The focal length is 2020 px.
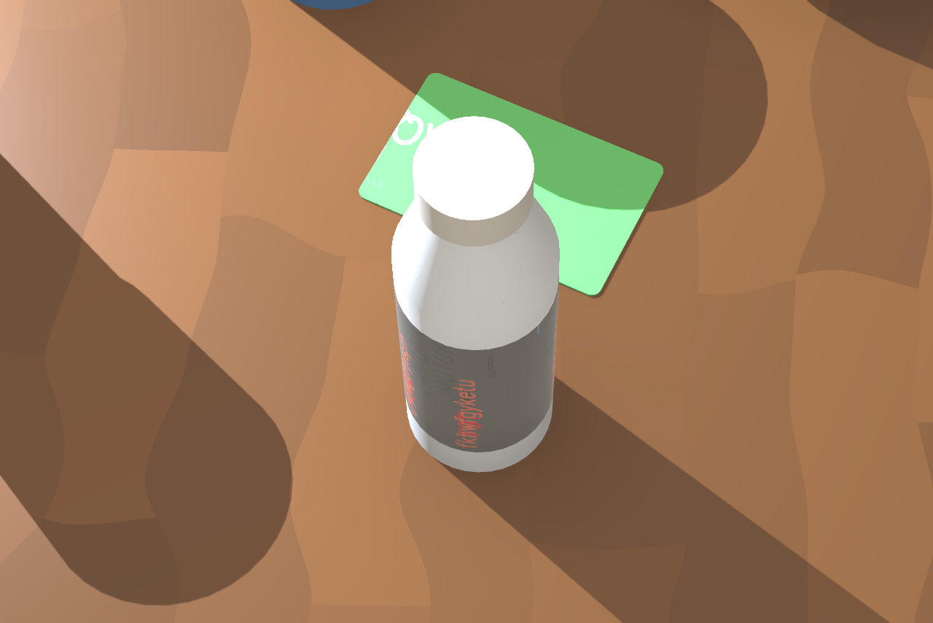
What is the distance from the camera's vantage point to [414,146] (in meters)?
0.661

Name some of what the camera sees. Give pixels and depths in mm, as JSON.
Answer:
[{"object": "bottle", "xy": [477, 298], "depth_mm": 516}]

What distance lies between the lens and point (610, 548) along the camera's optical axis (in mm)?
596

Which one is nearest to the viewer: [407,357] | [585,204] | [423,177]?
[423,177]

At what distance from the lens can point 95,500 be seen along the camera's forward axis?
606 mm

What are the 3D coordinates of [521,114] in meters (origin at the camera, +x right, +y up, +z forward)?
(0.018, 0.065, 0.666)

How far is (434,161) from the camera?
497 mm

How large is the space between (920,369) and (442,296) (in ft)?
0.591

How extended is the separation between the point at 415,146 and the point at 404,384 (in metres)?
0.102

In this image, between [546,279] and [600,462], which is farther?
[600,462]

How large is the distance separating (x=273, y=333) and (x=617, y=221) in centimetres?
11.5

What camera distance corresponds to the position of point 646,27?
0.683 metres

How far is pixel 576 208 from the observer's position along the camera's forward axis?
649 mm

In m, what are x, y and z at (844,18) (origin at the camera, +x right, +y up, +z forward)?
(0.128, 0.099, 0.683)

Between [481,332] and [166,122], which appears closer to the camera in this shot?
[481,332]

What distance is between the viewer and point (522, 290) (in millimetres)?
520

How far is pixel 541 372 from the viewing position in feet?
1.863

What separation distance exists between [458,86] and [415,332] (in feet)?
0.504
